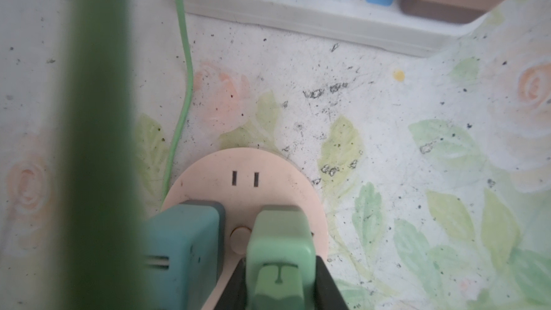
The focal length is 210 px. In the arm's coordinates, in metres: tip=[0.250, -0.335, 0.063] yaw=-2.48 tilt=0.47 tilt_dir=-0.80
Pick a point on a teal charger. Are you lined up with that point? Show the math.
Teal charger: pixel (184, 254)
Going straight down, the gripper lands at: (279, 272)
Gap right in the picture ≈ -0.035 m
Gap up in the picture ≈ 0.014 m
Picture right, in the arm's axes = (cos(yaw), sin(yaw)) = (cos(-2.48), sin(-2.48)) = (-0.789, -0.614)
Picture up, in the arm's axes = (-sin(yaw), cos(yaw)) = (0.614, -0.789)
Move = gap right · picture right + gap up · picture up = -0.035 · (-0.789, -0.614) + 0.014 · (0.614, -0.789) = (0.036, 0.010) m
Goal = tip + move = (0.250, -0.335) + (0.036, 0.010) = (0.286, -0.325) m
Length of the move = √(0.036² + 0.010²) = 0.037 m
Lined up (within 0.02 m)? 0.037 ≥ 0.02, so no
